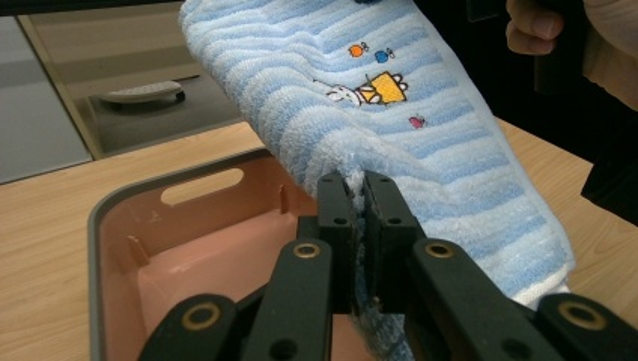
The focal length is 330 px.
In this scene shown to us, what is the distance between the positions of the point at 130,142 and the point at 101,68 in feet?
1.343

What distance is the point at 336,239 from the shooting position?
0.258ft

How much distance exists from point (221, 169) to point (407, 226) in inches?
11.07

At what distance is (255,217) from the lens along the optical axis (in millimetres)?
381

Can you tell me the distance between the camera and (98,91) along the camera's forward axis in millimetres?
1225

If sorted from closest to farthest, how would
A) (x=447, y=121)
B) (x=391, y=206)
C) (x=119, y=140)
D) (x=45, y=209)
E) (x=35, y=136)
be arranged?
(x=391, y=206), (x=447, y=121), (x=45, y=209), (x=35, y=136), (x=119, y=140)

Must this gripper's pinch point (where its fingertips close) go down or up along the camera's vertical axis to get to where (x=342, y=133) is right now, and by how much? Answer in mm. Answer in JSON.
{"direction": "up", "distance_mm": 25}

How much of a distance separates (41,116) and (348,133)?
1428mm

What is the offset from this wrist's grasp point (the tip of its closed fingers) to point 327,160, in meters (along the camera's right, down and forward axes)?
(-0.007, -0.015, 0.004)

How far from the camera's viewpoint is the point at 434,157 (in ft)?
0.540

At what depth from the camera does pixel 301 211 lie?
1.217 ft

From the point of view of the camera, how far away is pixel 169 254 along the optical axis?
0.340m

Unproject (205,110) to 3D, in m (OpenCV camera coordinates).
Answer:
(-0.616, -0.380, 1.761)

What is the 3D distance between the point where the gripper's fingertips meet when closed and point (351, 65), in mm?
109

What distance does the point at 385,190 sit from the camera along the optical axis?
9.5 centimetres

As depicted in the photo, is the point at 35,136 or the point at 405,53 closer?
the point at 405,53

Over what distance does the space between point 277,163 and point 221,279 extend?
0.426ft

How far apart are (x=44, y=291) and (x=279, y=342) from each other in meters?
0.376

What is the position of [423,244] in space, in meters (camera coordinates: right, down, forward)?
(0.023, 0.014, 0.072)

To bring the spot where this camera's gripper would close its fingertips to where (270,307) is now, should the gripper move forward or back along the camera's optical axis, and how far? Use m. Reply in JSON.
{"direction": "back", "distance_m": 0.061}

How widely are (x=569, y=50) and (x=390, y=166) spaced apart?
0.156m

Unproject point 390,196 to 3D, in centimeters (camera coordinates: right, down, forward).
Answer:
(2.0, 0.4, 9.2)

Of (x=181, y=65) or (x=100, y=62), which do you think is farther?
(x=181, y=65)

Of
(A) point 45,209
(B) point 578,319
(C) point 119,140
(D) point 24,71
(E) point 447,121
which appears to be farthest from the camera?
(C) point 119,140

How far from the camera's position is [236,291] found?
0.310m

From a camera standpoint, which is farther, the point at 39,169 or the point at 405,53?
the point at 39,169

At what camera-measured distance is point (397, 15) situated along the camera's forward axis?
0.681 ft
